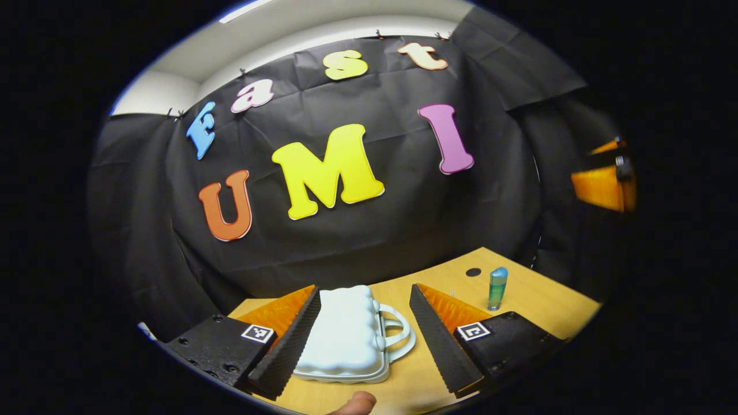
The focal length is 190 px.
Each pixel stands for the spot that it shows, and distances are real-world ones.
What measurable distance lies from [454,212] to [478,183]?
0.507 feet

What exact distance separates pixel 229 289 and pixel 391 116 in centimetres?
105.9

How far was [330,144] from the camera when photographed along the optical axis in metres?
0.553

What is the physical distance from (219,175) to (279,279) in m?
0.541

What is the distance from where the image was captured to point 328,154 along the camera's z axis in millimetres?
554

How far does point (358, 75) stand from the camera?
54.7 centimetres

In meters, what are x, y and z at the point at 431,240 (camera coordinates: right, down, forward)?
(0.215, 0.117, 0.587)

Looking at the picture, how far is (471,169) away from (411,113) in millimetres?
308

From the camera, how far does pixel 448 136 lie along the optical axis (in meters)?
0.544

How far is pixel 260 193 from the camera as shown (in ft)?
1.846

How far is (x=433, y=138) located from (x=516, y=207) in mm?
442

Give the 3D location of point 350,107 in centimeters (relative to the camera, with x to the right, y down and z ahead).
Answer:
(-6.1, -40.9, 55.0)

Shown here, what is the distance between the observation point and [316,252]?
1.882 ft

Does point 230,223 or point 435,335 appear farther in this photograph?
point 230,223

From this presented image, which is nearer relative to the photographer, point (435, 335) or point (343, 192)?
point (435, 335)

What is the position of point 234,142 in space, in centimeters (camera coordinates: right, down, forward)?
(-55.8, -32.0, 56.1)

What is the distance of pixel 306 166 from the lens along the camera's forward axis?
1.823 feet

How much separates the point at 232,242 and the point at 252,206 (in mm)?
207

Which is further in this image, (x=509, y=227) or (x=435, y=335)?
(x=509, y=227)

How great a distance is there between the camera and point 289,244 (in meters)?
0.572

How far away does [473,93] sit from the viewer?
522 millimetres
